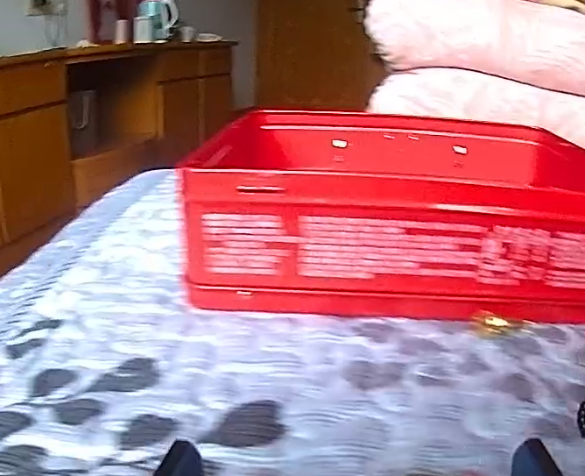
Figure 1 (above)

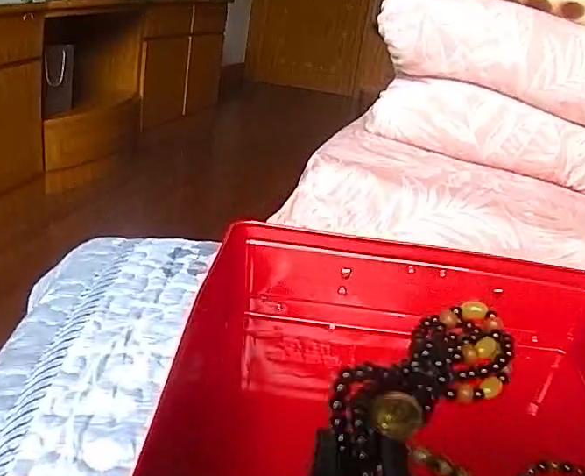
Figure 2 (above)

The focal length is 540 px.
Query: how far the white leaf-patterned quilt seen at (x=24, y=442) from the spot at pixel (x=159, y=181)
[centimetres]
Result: 183.7 centimeters
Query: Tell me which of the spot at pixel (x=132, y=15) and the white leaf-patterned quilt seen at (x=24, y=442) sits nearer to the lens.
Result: The white leaf-patterned quilt seen at (x=24, y=442)
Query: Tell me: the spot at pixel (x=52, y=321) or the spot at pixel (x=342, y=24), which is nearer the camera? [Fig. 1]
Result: The spot at pixel (x=52, y=321)
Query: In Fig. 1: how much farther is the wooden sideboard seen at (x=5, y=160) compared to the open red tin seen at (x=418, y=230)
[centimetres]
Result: 132.7 centimeters
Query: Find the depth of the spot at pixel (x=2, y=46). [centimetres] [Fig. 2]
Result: 140.3 centimeters
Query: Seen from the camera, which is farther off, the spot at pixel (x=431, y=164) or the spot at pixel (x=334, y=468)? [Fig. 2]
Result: The spot at pixel (x=431, y=164)
